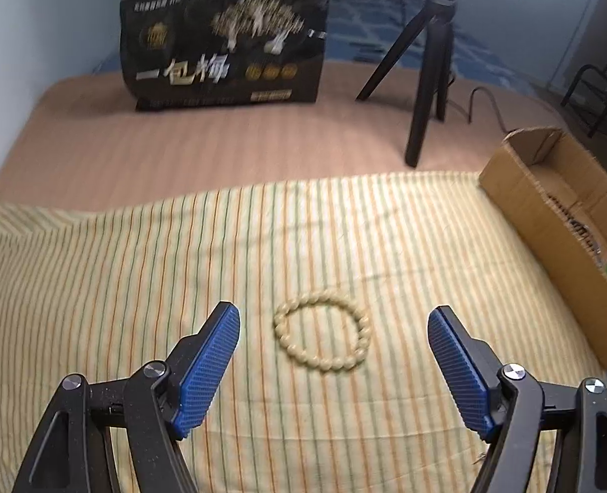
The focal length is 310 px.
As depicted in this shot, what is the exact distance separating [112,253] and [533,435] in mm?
266

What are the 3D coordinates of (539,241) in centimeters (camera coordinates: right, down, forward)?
(21.7, -0.1, 22.5)

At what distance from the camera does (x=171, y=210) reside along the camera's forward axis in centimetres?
23.9

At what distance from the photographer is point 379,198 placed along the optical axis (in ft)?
0.86

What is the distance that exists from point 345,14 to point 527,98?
20.54 inches

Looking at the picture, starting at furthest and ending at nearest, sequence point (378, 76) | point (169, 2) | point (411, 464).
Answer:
point (378, 76) → point (169, 2) → point (411, 464)

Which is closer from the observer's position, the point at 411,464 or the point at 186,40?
the point at 411,464

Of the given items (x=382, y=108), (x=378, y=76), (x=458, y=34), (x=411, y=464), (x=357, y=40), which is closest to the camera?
(x=411, y=464)

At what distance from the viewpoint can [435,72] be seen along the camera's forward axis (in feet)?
0.81

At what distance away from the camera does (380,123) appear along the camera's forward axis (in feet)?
1.11

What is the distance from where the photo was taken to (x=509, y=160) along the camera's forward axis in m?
0.23

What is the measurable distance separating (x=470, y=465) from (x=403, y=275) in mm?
154

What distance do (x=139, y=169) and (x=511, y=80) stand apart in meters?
0.77

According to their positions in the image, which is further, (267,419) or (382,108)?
(382,108)

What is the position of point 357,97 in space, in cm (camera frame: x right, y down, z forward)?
(6.9, -19.6, 36.8)

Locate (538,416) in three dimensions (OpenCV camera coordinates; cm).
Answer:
(5.4, 4.2, 4.9)

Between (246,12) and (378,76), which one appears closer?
(246,12)

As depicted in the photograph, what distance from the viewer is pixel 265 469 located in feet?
0.48

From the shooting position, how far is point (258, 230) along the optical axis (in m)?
0.24

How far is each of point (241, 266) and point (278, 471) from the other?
0.467ft

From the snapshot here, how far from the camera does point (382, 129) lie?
0.33m

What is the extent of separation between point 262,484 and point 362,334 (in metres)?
0.12

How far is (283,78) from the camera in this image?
30.9 centimetres
